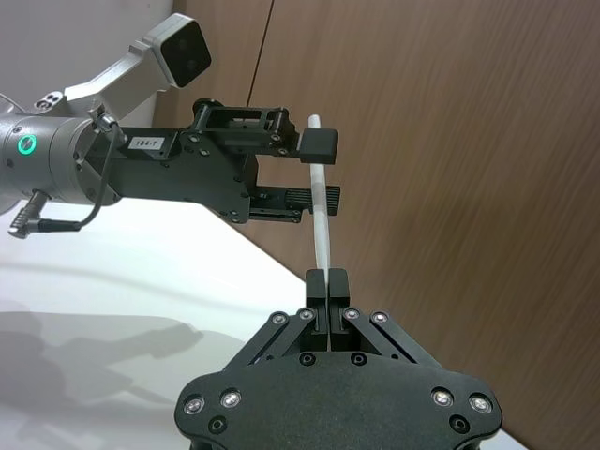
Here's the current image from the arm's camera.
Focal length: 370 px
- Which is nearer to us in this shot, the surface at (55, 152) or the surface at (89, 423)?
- The surface at (55, 152)
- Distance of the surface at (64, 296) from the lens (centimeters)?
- 42.4 cm
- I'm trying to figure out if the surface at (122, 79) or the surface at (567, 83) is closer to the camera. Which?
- The surface at (122, 79)
